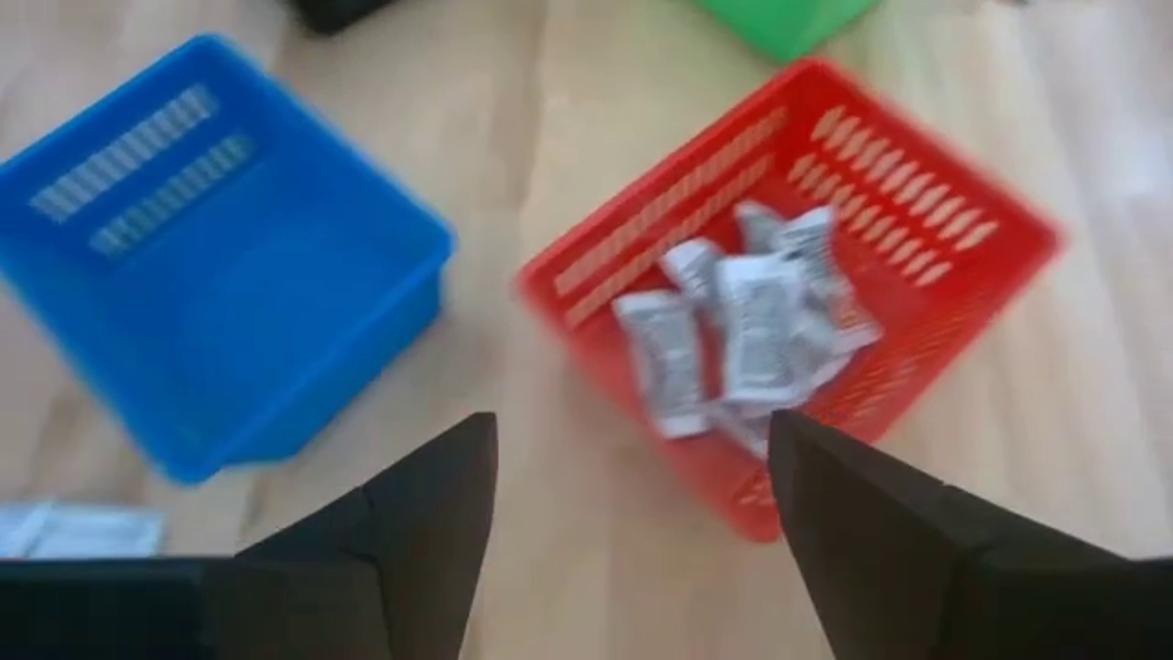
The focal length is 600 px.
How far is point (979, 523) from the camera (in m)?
0.07
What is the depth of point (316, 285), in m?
0.26
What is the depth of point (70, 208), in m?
0.24
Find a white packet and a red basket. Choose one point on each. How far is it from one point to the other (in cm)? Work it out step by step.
White packet: at (653, 312), depth ≈ 24.0 cm
Red basket: at (942, 246), depth ≈ 23.2 cm
Gap in the image plane ≈ 11.6 cm
Depth gap = 24.0 - 23.2 = 0.8 cm
Straight-line distance = √(gap in the image plane² + depth gap²) = √(11.6² + 0.8²) = 11.6 cm
